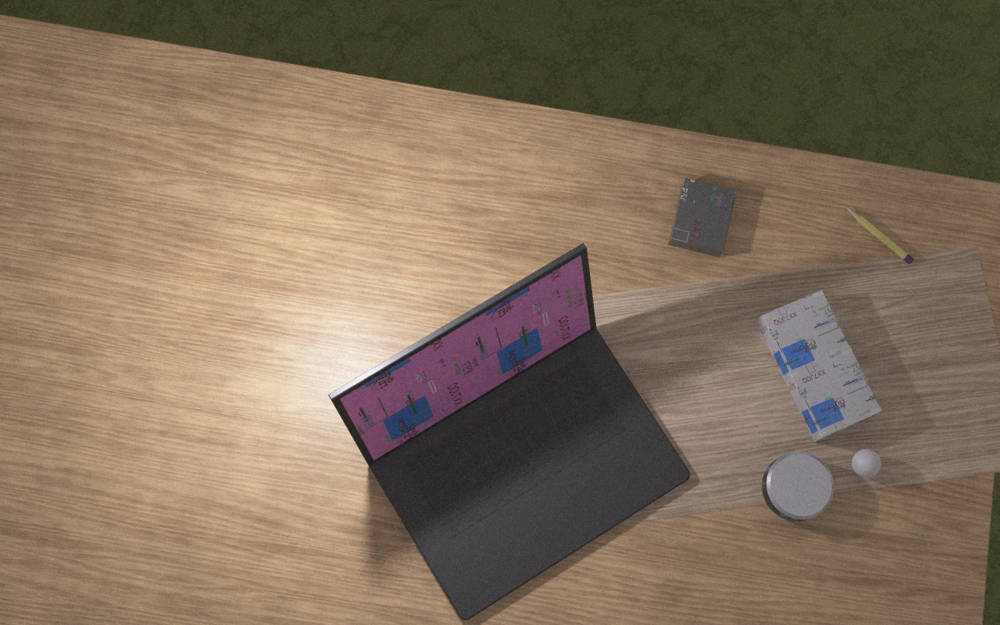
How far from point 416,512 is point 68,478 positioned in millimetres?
440

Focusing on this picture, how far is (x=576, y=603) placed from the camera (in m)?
1.661

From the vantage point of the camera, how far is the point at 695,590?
1669 mm

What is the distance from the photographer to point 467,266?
1.759 metres

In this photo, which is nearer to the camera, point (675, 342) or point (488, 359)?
point (488, 359)

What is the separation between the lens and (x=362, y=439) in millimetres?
1612

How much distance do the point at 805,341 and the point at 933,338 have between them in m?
0.184

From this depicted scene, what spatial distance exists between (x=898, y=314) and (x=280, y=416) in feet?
2.680

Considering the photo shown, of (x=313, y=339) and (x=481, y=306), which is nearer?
(x=481, y=306)

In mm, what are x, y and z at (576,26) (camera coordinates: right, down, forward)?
(144, -543, 2536)

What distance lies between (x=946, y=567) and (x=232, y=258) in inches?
39.22

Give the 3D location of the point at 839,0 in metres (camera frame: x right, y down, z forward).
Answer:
(0.651, -0.599, 2.566)

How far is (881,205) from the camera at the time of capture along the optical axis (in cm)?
179.7

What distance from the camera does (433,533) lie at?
166.3 centimetres

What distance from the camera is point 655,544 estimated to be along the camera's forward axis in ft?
5.514

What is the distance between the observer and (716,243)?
1.747 m

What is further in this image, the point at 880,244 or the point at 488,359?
the point at 880,244

